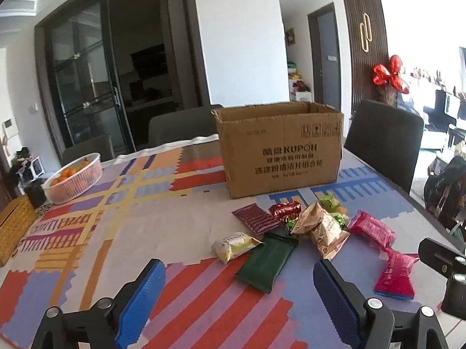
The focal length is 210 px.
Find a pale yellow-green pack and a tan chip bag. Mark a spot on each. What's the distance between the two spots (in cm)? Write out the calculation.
Pale yellow-green pack: at (235, 247), depth ≈ 27.1 cm
Tan chip bag: at (324, 231), depth ≈ 25.6 cm
Difference across the image ≈ 12.0 cm
Depth difference = 27.1 − 25.6 = 1.5 cm
Distance = √(difference across the image² + depth difference²) = √(12.0² + 1.5²) = 12.1 cm
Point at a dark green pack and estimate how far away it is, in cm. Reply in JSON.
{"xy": [267, 263], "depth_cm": 25.8}
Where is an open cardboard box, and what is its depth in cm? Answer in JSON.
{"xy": [279, 147], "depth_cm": 34.8}
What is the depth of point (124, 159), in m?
0.74
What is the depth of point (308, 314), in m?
0.20
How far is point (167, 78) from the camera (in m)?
2.93
